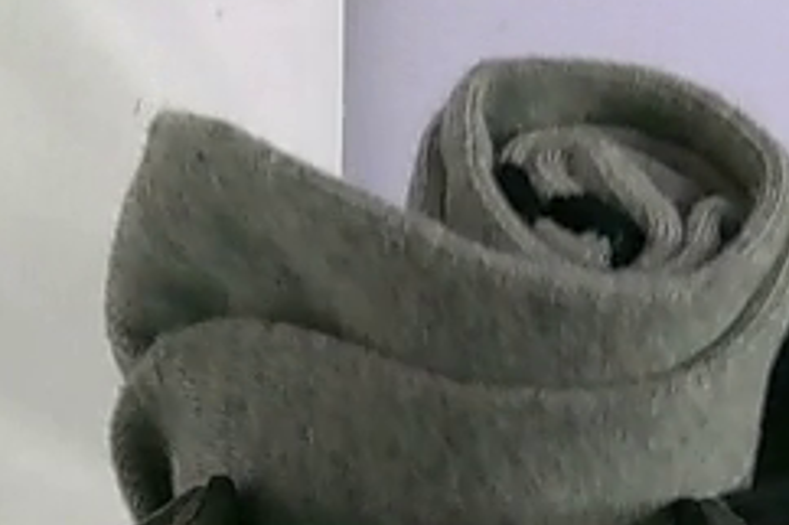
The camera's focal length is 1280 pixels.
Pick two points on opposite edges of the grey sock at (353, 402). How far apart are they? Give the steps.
Actual span ≈ 7.1 cm
Endpoints: (119, 402), (761, 402)
Apparent span = 761 - 119 = 642 px
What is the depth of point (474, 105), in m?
0.13
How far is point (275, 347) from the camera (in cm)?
12.9
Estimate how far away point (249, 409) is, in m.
0.13
